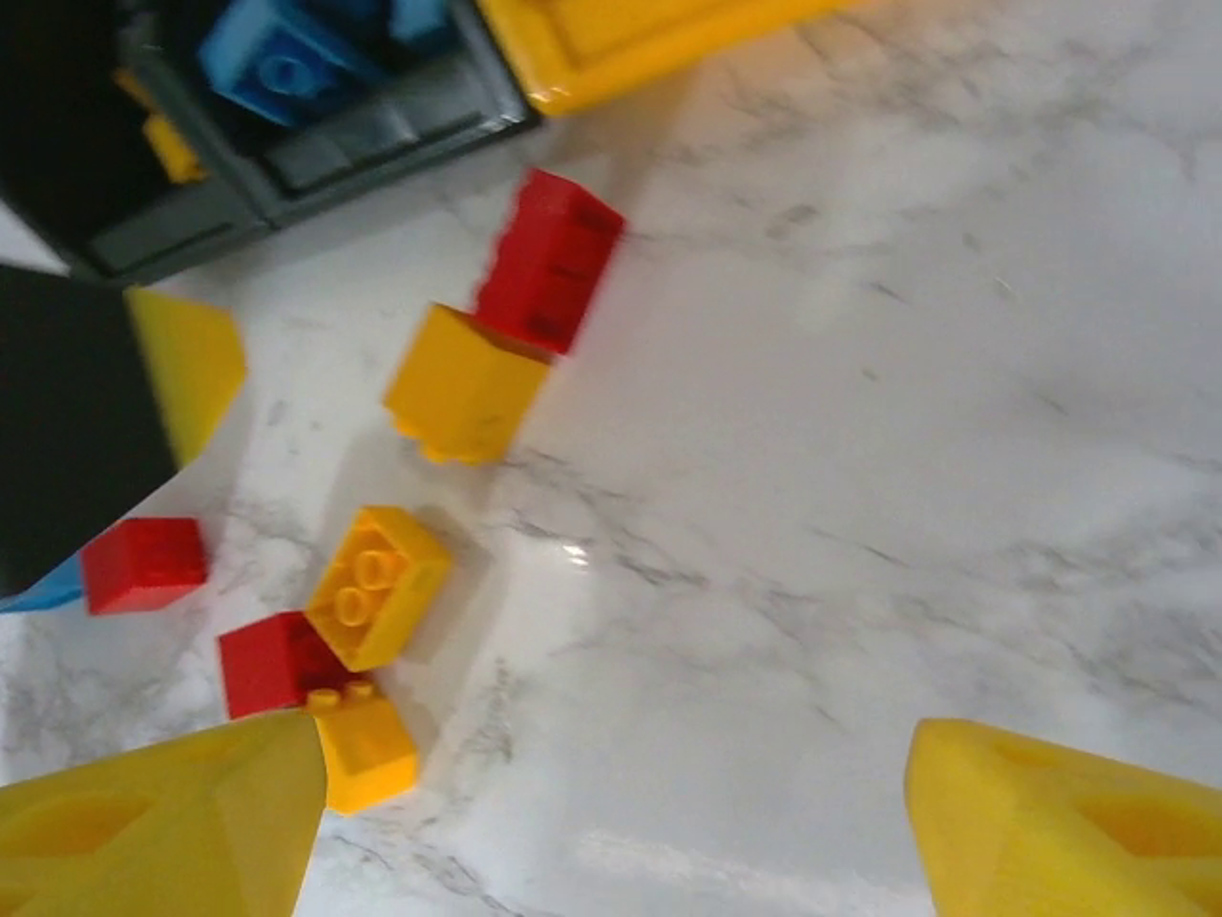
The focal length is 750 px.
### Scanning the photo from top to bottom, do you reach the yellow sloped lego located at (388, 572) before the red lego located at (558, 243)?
No

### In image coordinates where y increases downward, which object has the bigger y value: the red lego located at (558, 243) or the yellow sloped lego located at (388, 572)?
The yellow sloped lego

